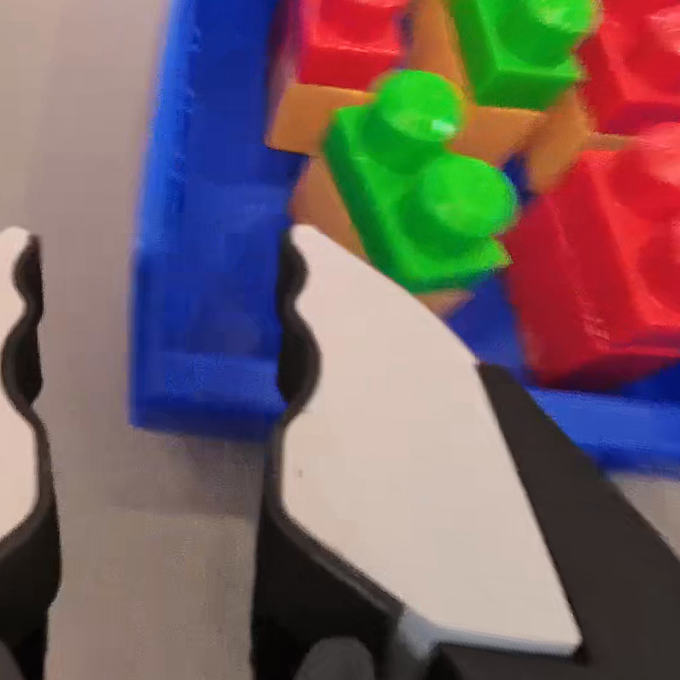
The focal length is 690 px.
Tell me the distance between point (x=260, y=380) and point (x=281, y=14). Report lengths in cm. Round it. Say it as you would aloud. Seventeen centimetres
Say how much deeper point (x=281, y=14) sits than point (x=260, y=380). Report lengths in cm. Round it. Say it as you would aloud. Nine centimetres
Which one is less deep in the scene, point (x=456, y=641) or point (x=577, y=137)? Point (x=456, y=641)
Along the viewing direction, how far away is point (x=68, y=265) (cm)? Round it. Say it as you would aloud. Twenty-three centimetres
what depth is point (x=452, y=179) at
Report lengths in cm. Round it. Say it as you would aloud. Twenty centimetres
